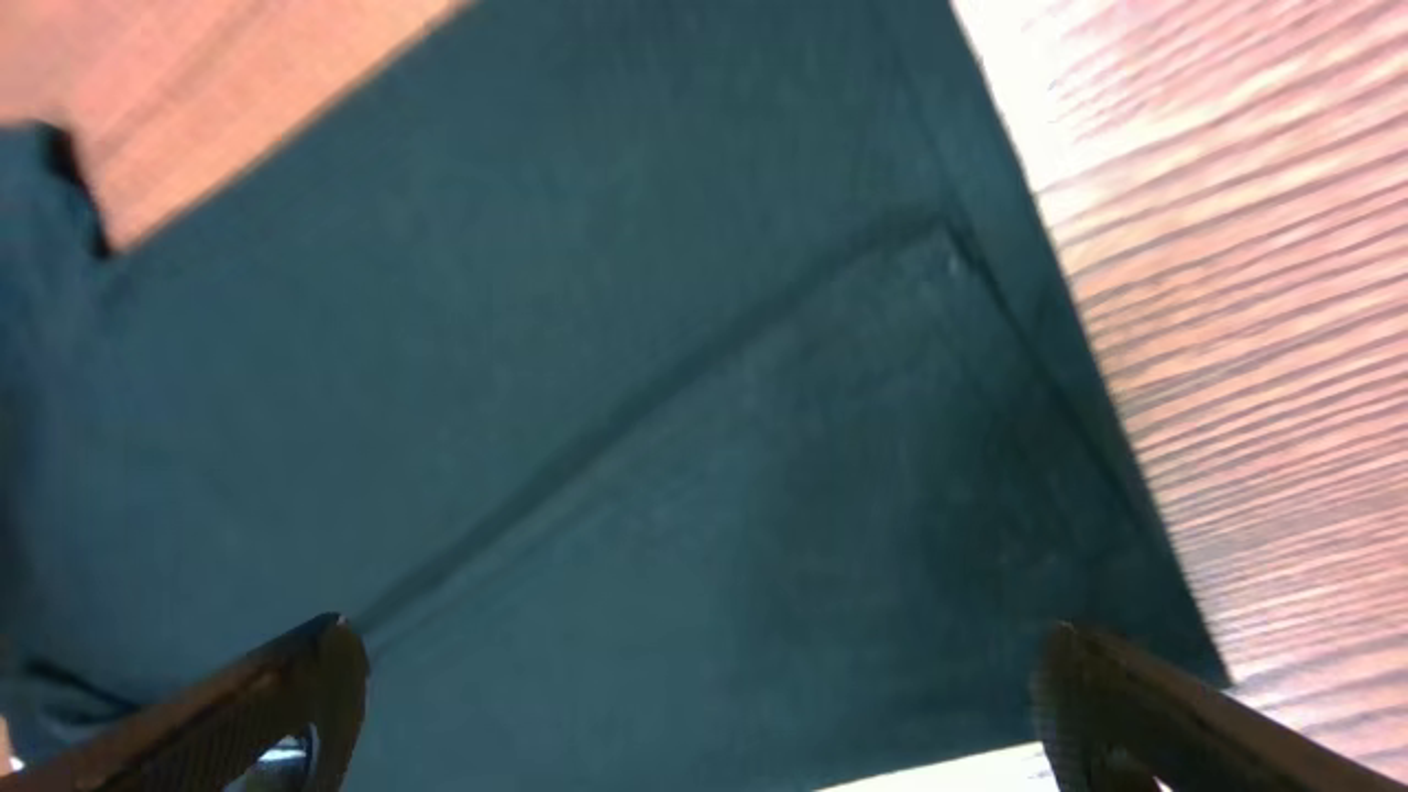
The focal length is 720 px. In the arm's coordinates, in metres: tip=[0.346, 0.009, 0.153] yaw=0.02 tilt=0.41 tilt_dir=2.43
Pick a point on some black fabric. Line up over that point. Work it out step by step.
Black fabric: pixel (588, 383)
Spot straight below the gripper: (843, 425)
Gap right in the picture ≈ -0.098 m
Gap up in the picture ≈ 0.009 m
Picture right, in the arm's axes = (cos(yaw), sin(yaw)) = (cos(0.02), sin(0.02)) = (1.000, 0.020)
Picture up, in the arm's axes = (-sin(yaw), cos(yaw)) = (-0.020, 1.000)
Move = gap right × picture right + gap up × picture up = -0.098 × (1.000, 0.020) + 0.009 × (-0.020, 1.000) = (-0.098, 0.007) m
Target = tip + move = (0.346, 0.009) + (-0.098, 0.007) = (0.248, 0.016) m
Length of the move = √((-0.098)² + 0.007²) = 0.098 m
Lined up already (within 0.02 m)? 0.098 ≥ 0.02, so no
